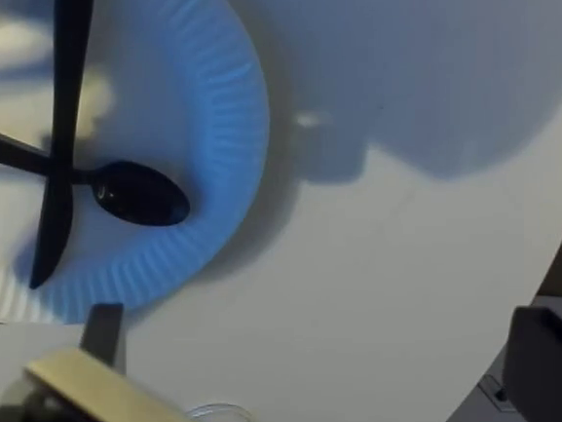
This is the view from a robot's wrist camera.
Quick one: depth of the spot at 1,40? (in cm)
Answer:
32.8
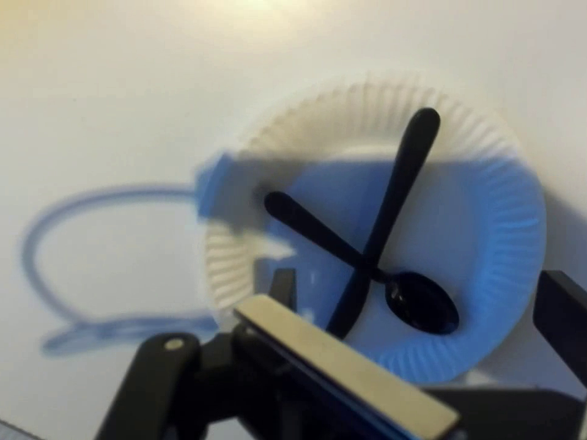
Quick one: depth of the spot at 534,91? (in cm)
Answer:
25.7
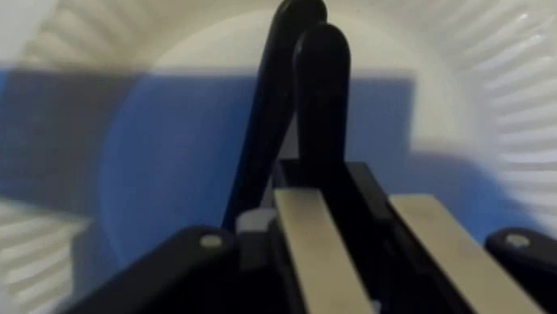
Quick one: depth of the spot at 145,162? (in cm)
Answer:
21.4
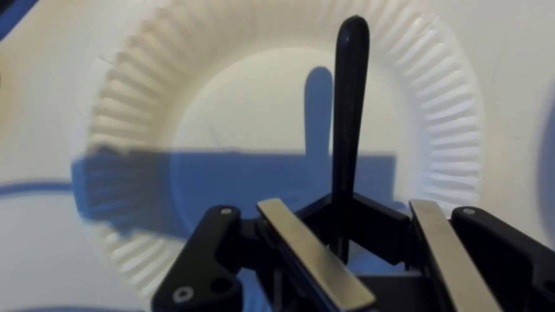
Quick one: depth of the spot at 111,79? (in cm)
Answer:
16.2
